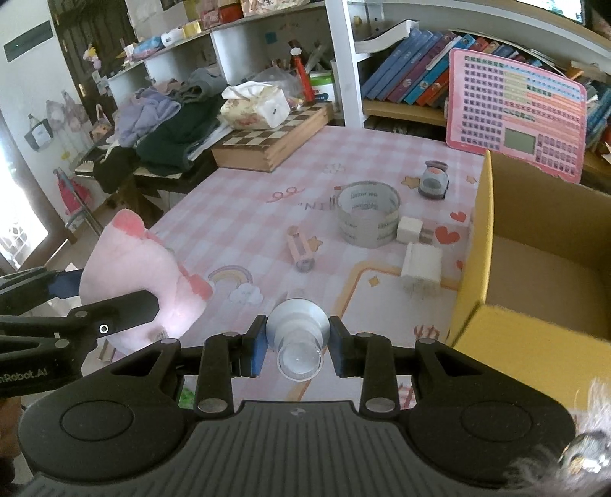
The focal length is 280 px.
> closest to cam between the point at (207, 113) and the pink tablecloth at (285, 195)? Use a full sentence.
Depth-wise, of the point at (207, 113) and the pink tablecloth at (285, 195), the nearer is the pink tablecloth at (285, 195).
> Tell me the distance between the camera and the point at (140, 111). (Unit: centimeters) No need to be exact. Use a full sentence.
The scene depth at the point at (140, 111) is 62 cm.
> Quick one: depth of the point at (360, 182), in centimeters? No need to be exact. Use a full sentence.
The point at (360, 182) is at a depth of 37 cm.
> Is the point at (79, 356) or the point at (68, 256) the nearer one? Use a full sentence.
Between the point at (79, 356) and the point at (68, 256), the one closer to the camera is the point at (79, 356).
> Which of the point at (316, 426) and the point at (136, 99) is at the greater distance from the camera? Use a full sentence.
When the point at (316, 426) and the point at (136, 99) are compared by camera distance, the farther is the point at (136, 99).
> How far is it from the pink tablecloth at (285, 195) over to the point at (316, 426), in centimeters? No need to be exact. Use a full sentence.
The segment joining the pink tablecloth at (285, 195) and the point at (316, 426) has a length of 43 cm.
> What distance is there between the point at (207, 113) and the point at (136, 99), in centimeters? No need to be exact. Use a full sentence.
The point at (136, 99) lies at a distance from the point at (207, 113) of about 23 cm.
